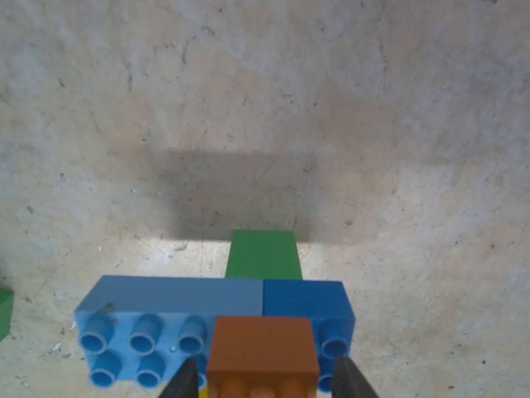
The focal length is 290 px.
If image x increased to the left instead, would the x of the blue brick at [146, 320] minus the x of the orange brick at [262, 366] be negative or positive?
positive
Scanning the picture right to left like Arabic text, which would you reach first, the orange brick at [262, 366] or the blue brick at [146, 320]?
the orange brick
